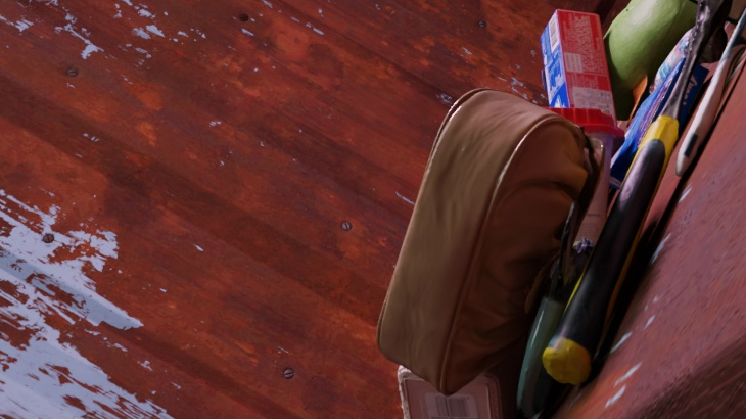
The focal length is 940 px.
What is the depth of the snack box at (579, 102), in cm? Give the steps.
Opposite edges: (570, 10), (604, 180)
Actual span ≈ 19.0 cm
Span in pixels = sqrt((604 - 570)^2 + (180 - 10)^2) = 173 px
Depth = focal length * actual span / span in pixels = 940 * 19.0 / 173 = 103.2 cm
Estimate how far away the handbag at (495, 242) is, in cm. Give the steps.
Opposite edges: (544, 106), (435, 391)
Actual span ≈ 20.7 cm
Span in pixels = sqrt((544 - 435)^2 + (391 - 106)^2) = 305 px
Depth = focal length * actual span / span in pixels = 940 * 20.7 / 305 = 63.8 cm
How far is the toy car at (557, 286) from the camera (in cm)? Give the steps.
Opposite edges: (582, 238), (532, 348)
Actual span ≈ 9.2 cm
Span in pixels = sqrt((582 - 532)^2 + (348 - 238)^2) = 121 px
Depth = focal length * actual span / span in pixels = 940 * 9.2 / 121 = 71.5 cm
